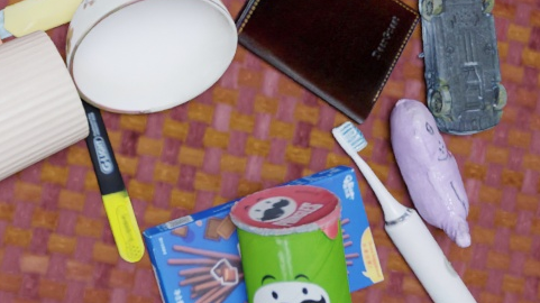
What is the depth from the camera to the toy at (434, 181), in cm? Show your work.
Edges: (400, 99), (460, 247)
Real span across the view ≈ 11.4 cm
Span in the image = √((460 - 400)² + (247 - 99)²) = 160 px
Focal length ≈ 1030 px
Distance = focal length × real span / span in the image = 1030 × 11.4 / 160 = 73.4 cm
